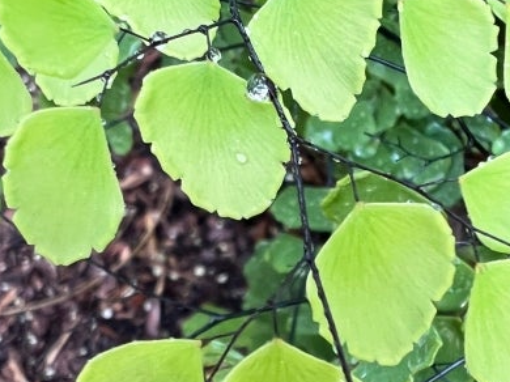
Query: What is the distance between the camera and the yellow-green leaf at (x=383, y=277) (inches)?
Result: It's roughly 6 inches from the lens.
